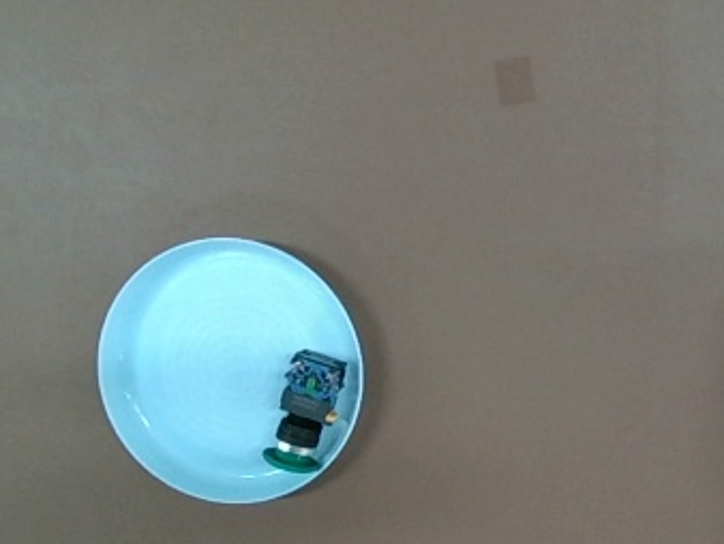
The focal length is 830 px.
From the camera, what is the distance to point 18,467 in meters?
0.639

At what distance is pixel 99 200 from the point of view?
0.613 meters

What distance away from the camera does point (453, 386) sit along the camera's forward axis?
56.9 centimetres

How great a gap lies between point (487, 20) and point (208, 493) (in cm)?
37.3

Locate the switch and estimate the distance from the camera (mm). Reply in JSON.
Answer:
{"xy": [311, 410], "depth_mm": 557}

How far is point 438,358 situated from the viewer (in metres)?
0.570

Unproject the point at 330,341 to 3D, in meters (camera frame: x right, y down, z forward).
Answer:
(-0.020, 0.048, 0.581)

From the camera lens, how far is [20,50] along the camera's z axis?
2.027 feet

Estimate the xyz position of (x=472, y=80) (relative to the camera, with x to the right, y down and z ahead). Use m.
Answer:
(0.074, -0.127, 0.554)

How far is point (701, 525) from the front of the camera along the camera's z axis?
0.538 m

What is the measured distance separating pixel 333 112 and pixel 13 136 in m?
0.226

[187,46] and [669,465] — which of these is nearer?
[669,465]

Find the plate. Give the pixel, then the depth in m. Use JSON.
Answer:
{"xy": [185, 380], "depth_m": 0.607}

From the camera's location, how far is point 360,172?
22.57 inches

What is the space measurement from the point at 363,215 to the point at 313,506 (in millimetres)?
210

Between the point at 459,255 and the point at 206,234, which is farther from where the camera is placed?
the point at 206,234

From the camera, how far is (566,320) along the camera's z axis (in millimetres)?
549

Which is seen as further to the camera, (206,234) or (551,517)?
(206,234)

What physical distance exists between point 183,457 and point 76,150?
0.740ft
